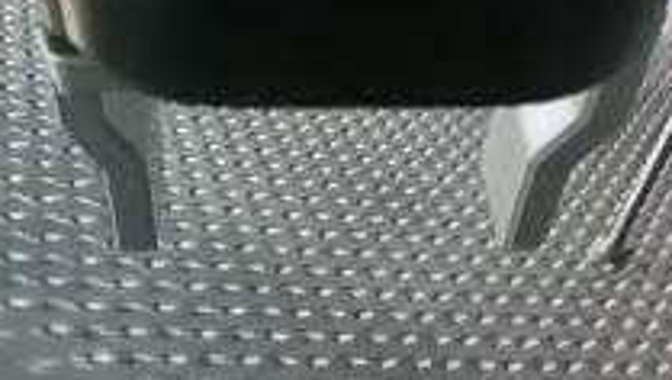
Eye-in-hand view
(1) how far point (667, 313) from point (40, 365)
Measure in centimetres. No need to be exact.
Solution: ~29 centimetres.
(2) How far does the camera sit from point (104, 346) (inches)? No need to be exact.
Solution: ~14 inches.
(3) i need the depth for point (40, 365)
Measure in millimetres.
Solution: ~327 millimetres.
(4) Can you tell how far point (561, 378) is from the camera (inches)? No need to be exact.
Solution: ~16 inches.
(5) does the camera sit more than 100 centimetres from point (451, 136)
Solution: No.
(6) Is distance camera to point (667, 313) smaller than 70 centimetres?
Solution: Yes.
